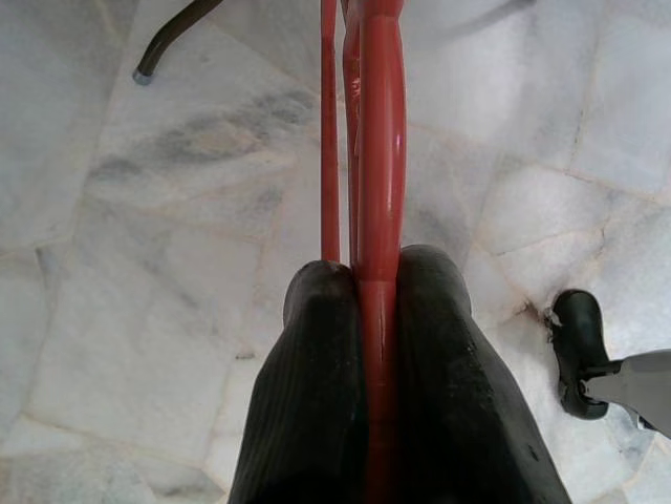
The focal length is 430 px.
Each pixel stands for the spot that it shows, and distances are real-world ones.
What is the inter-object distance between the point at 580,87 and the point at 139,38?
675 millimetres

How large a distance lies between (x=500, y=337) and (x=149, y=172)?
0.60 meters

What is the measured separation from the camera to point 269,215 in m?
0.65

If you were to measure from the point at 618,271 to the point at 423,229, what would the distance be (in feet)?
0.98

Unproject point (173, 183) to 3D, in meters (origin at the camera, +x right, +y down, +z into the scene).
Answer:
(-0.257, -0.106, 0.651)

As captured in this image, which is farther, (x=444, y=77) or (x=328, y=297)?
(x=444, y=77)

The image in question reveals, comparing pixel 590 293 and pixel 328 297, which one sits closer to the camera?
pixel 328 297

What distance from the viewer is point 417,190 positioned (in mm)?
636

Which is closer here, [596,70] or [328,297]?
[328,297]

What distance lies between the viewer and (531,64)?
0.63 meters

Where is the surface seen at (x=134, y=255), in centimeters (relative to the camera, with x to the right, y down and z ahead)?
(-32.1, 0.7, 65.7)

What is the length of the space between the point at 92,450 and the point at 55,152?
479 millimetres

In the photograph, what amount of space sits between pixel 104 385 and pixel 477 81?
0.75 meters

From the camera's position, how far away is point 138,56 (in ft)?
2.12

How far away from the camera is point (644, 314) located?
0.63 meters

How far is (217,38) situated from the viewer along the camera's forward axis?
638mm

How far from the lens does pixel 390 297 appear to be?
7.7 cm

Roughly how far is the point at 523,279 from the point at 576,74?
0.32m

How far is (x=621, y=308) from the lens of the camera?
630 millimetres

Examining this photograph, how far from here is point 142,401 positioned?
0.66m

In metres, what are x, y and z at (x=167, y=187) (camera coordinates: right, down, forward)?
(-0.267, -0.099, 0.651)
